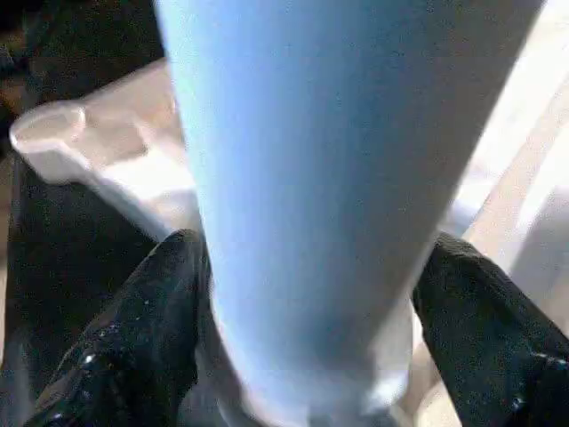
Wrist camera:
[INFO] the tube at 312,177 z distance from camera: 1.8 inches
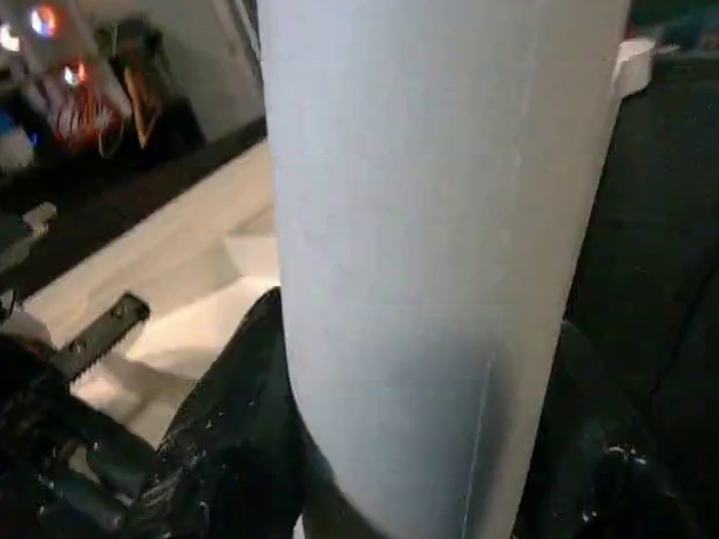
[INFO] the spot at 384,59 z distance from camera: 1.7 inches
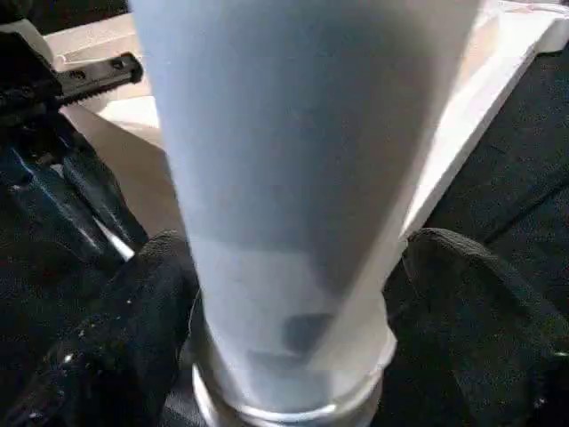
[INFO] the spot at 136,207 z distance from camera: 7.2 inches
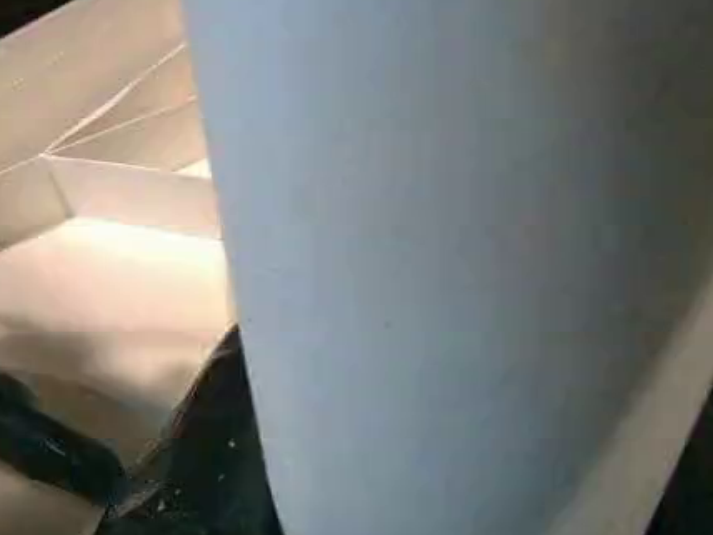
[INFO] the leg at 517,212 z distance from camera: 1.8 inches
